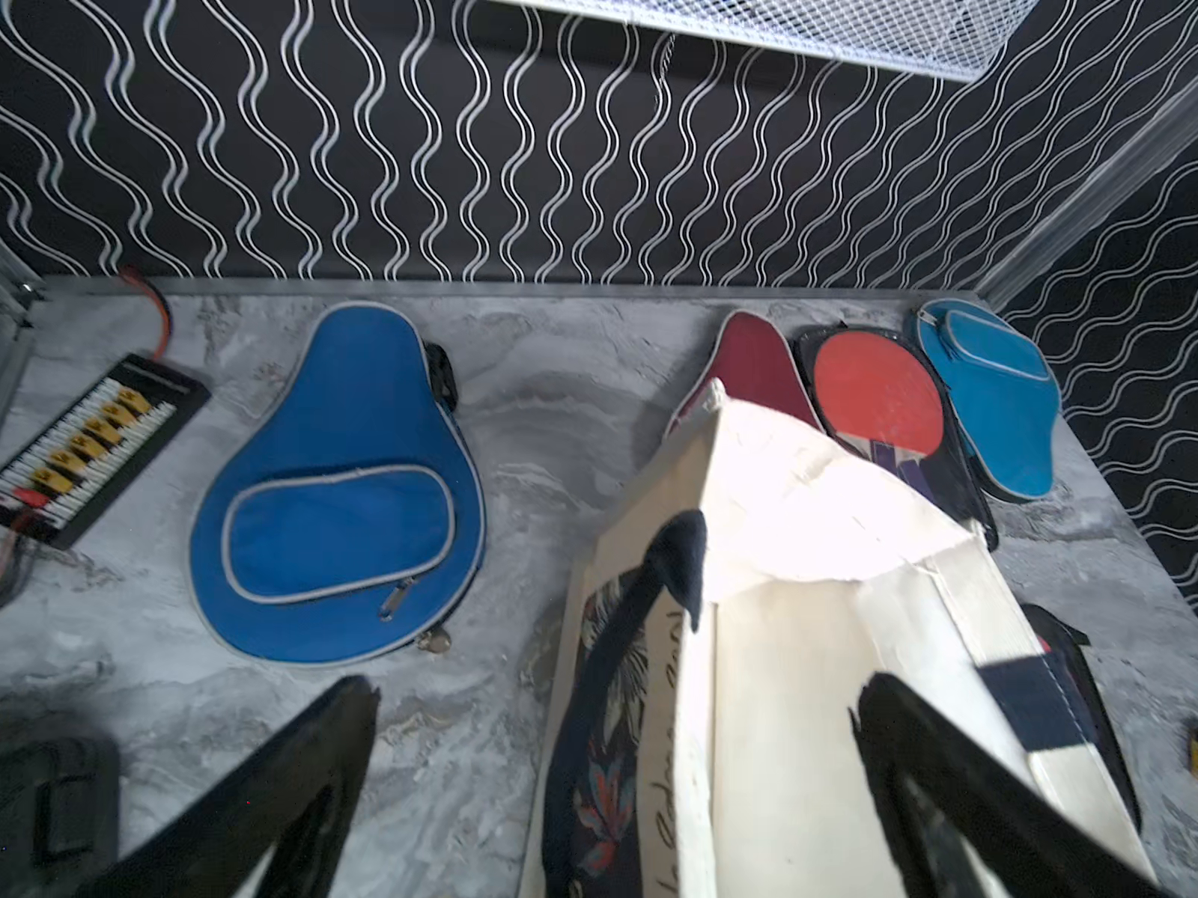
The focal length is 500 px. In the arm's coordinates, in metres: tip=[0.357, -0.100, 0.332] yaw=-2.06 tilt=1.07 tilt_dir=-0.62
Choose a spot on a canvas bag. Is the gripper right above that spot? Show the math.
Canvas bag: at (731, 783)
Going straight down, the gripper lands at: (514, 765)
Gap right in the image ≈ 0.130 m
Gap up in the image ≈ -0.011 m
Image right, in the arm's axes = (cos(yaw), sin(yaw)) = (cos(-2.06), sin(-2.06)) = (-0.470, -0.883)
Image up, in the arm's axes = (-sin(yaw), cos(yaw)) = (0.883, -0.470)
Move = gap right × image right + gap up × image up = 0.130 × (-0.470, -0.883) + (-0.011) × (0.883, -0.470) = (-0.071, -0.110) m
Target = tip + move = (0.357, -0.100) + (-0.071, -0.110) = (0.286, -0.210) m
Length of the move = √((-0.071)² + (-0.110)²) = 0.131 m
Lined up (within 0.02 m)? 0.131 ≥ 0.02, so no
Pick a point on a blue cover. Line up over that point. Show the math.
Blue cover: at (341, 509)
Going straight down, the gripper lands at: (514, 765)
Gap right in the image ≈ -0.143 m
Gap up in the image ≈ 0.144 m
Image right, in the arm's axes = (cos(yaw), sin(yaw)) = (cos(-2.06), sin(-2.06)) = (-0.470, -0.883)
Image up, in the arm's axes = (-sin(yaw), cos(yaw)) = (0.883, -0.470)
Move = gap right × image right + gap up × image up = -0.143 × (-0.470, -0.883) + 0.144 × (0.883, -0.470) = (0.194, 0.059) m
Target = tip + move = (0.357, -0.100) + (0.194, 0.059) = (0.551, -0.041) m
Length of the move = √(0.194² + 0.059²) = 0.203 m
Lined up to begin with (within 0.02 m)? 0.203 ≥ 0.02, so no
